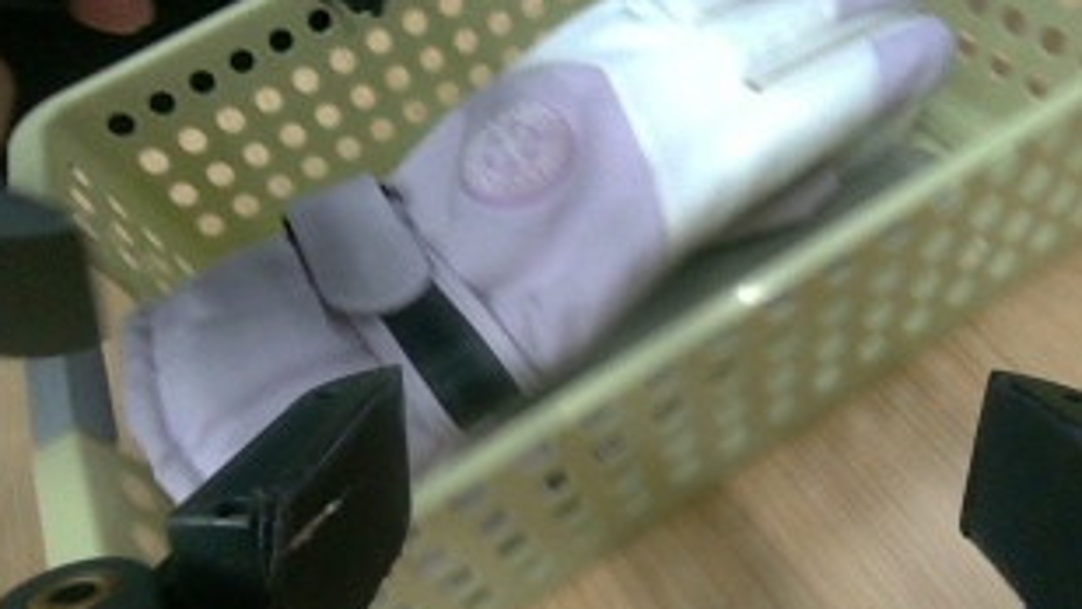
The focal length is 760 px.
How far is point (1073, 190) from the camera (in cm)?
19.5
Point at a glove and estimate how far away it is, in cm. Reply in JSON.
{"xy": [740, 68], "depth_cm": 19.3}
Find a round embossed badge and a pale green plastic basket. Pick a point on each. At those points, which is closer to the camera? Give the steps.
Round embossed badge: pixel (516, 155), depth ~ 19.2 cm
Pale green plastic basket: pixel (281, 99), depth ~ 27.1 cm
Comparison: 19.2 < 27.1
Closer to the camera: round embossed badge
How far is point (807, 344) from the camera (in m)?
0.178
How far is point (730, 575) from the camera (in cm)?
19.8
